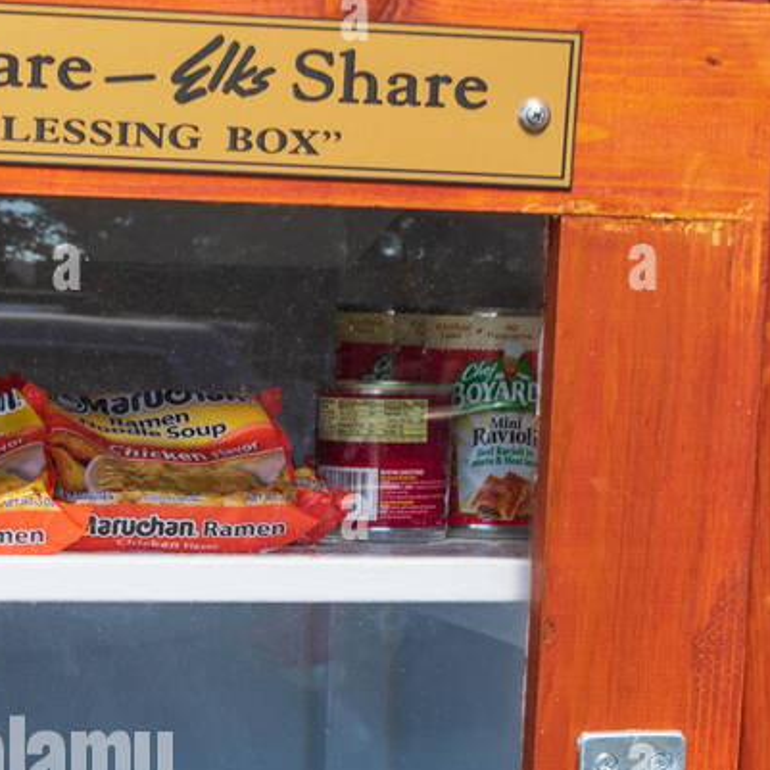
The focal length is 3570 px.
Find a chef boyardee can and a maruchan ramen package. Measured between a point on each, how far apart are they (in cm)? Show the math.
Chef boyardee can: pixel (490, 413), depth ≈ 165.1 cm
Maruchan ramen package: pixel (181, 473), depth ≈ 174.1 cm
Offset in the image plane ≈ 14.2 cm
Depth offset = 174.1 − 165.1 = 9.0 cm
Total distance = √(offset in the image plane² + depth offset²) = √(14.2² + 9.0²) = 16.8 cm
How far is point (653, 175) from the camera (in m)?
1.515
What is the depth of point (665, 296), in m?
1.520
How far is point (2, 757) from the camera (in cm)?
181.5
